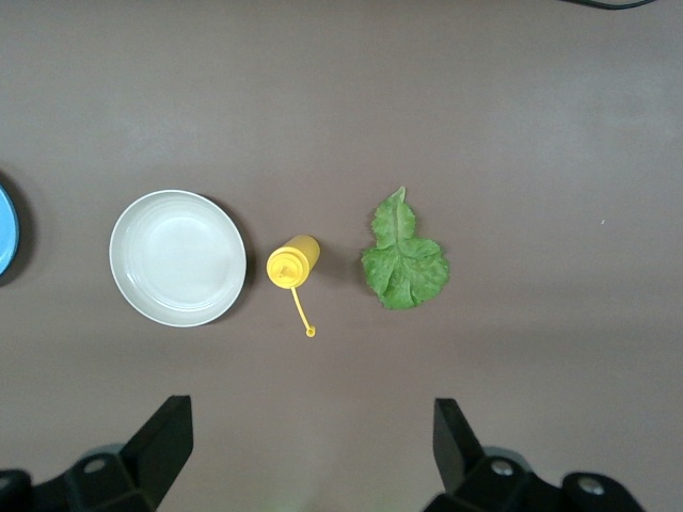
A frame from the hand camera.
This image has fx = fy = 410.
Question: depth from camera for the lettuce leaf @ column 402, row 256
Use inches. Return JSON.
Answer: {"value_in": 22.6}

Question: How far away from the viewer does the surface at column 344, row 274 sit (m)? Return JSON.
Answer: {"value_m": 0.601}

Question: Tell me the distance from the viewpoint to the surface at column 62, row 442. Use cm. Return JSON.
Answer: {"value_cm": 67.1}

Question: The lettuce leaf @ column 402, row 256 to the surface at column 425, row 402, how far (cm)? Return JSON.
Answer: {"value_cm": 23.4}

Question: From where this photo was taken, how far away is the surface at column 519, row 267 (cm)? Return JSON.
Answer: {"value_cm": 58.7}

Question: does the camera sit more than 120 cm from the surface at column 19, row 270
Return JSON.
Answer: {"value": false}

